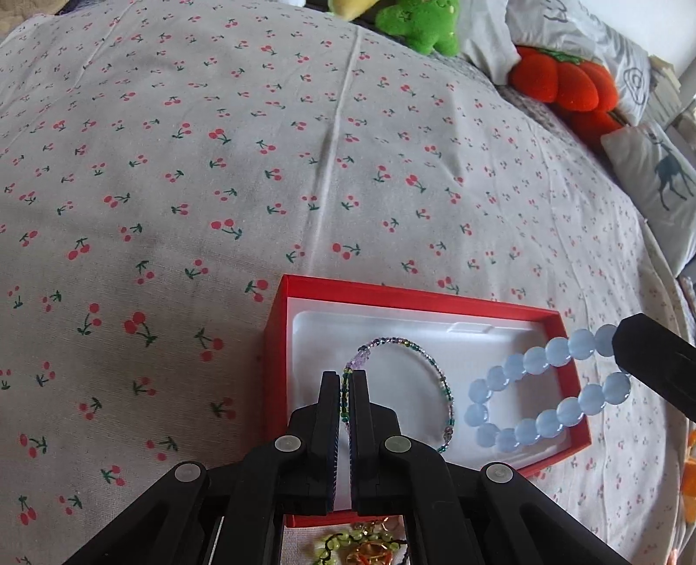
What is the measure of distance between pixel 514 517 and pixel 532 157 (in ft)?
1.460

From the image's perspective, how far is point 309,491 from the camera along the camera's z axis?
65mm

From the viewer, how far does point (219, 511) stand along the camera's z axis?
6.1 cm

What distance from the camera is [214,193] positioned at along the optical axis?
0.184 m

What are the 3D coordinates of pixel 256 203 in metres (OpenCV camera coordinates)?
(-0.058, -0.056, 0.191)

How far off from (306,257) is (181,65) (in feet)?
0.824

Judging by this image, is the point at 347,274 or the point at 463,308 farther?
the point at 347,274

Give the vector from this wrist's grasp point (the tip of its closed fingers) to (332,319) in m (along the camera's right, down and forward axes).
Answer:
(-0.007, -0.023, 0.008)

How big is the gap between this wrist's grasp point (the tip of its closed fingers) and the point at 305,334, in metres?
0.025

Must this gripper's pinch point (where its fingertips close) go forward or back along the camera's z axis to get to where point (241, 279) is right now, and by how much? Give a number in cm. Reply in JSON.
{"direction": "forward", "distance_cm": 3.6}

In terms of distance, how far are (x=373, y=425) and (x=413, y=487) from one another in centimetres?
2.9

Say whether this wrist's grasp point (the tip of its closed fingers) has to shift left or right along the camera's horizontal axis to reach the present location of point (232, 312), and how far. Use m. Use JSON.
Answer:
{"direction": "left", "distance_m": 0.060}

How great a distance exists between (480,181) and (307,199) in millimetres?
200

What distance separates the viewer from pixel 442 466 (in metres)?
0.068

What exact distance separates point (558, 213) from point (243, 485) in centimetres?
45.4

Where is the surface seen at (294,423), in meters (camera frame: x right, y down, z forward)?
(-0.016, 0.039, 0.090)

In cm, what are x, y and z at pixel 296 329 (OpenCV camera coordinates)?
(-2.1, 1.5, 12.9)

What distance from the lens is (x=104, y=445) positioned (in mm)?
103

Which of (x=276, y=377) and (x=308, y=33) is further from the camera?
(x=308, y=33)

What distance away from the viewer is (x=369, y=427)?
8.6 cm

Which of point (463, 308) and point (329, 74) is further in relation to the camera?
point (329, 74)

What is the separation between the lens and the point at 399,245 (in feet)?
0.739

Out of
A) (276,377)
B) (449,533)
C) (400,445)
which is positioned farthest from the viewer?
(276,377)

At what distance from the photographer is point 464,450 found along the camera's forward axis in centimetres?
13.6

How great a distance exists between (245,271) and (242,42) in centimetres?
27.2

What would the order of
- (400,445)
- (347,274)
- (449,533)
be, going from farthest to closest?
1. (347,274)
2. (400,445)
3. (449,533)

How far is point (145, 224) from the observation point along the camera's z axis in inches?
6.20
